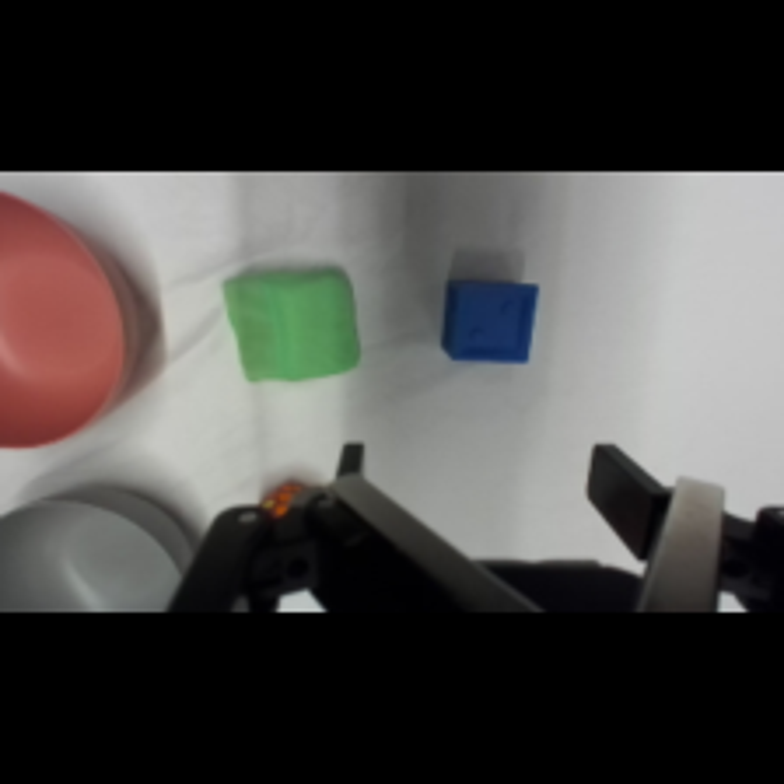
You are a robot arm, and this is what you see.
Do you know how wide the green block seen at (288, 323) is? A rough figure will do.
92mm.
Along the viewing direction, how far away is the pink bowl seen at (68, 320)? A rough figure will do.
334mm.
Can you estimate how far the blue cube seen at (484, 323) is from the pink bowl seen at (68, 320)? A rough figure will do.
322mm.
